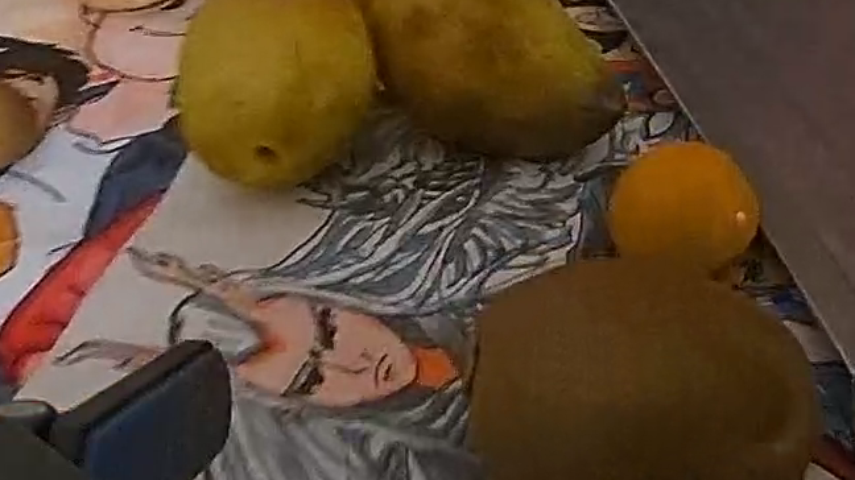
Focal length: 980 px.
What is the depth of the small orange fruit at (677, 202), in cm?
23.8
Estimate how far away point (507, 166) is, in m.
0.270
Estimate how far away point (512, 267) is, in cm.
23.7
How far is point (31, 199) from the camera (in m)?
0.251
